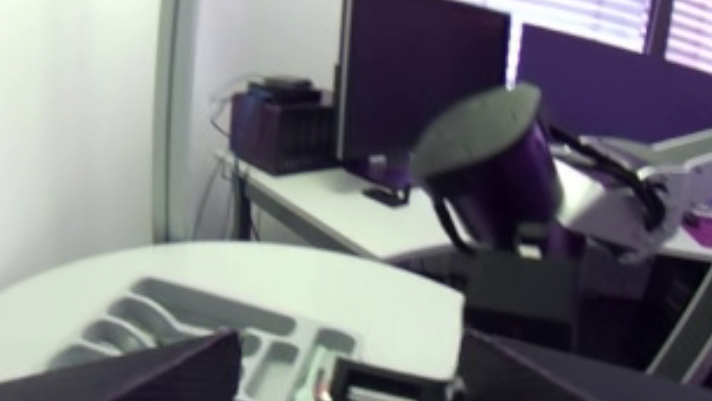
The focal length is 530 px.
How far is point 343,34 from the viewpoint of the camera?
1.23m

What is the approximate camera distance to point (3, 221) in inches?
30.92

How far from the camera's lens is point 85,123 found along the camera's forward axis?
1.01 m

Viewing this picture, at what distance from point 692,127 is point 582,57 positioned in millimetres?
530

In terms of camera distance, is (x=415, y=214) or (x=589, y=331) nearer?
(x=415, y=214)

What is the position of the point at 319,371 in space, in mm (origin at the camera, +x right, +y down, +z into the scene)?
(-49, 229, 685)

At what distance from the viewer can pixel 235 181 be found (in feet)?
5.03

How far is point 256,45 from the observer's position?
2089 mm

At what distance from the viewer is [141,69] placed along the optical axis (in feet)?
3.99

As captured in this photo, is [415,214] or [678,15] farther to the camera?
[678,15]

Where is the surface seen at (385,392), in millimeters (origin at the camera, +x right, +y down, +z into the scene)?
(13, 86, 227)

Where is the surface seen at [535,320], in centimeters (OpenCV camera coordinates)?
(6.4, 4.2, 17.8)

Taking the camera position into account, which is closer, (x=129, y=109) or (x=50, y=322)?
(x=50, y=322)

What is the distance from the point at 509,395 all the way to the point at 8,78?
3.061 feet

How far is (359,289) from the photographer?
3.038 feet

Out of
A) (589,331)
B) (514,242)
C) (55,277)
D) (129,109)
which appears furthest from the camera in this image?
(589,331)

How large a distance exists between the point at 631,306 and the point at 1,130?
2.57m

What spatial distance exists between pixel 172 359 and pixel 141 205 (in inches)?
53.73

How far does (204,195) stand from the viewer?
1.56m

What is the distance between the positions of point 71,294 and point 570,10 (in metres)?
2.33

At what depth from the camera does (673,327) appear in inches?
70.39

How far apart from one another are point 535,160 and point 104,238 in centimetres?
115.7

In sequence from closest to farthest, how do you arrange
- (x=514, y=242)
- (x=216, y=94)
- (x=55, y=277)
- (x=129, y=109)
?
(x=514, y=242), (x=55, y=277), (x=129, y=109), (x=216, y=94)
